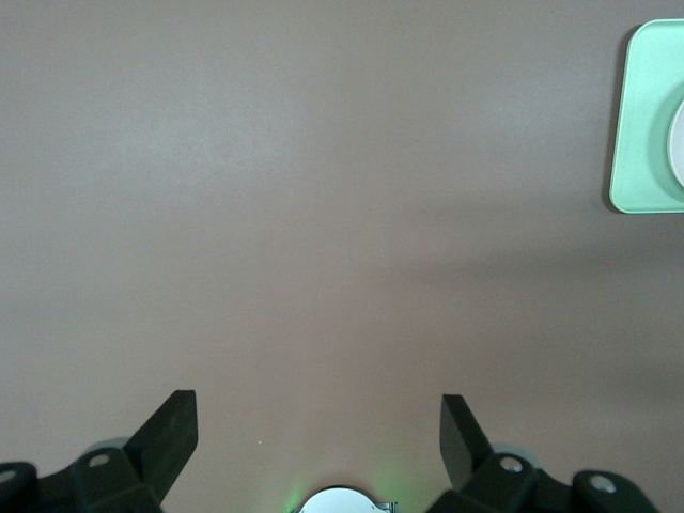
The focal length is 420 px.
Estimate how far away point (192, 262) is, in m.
0.64
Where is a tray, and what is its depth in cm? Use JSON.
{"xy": [644, 186], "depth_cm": 62.0}
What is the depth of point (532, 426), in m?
0.71
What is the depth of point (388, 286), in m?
0.66
